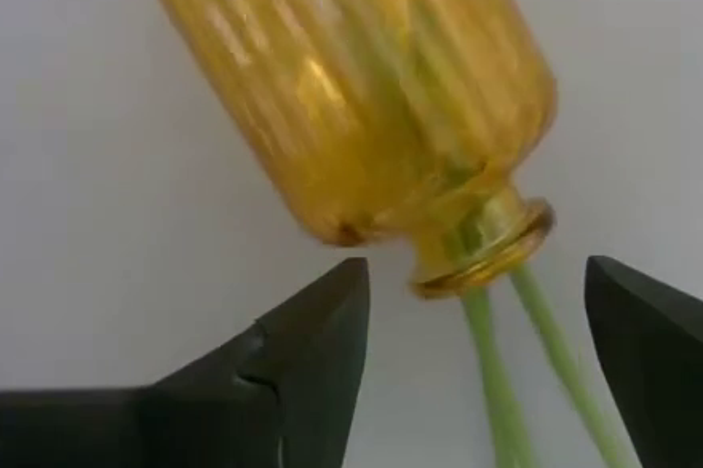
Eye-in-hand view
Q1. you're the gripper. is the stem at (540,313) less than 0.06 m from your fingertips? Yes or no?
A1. yes

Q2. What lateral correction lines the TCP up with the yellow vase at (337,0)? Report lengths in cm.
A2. left by 2.7

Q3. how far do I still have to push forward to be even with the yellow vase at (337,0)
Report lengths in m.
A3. 0.007

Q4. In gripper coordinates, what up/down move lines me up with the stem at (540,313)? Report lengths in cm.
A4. down by 2.8

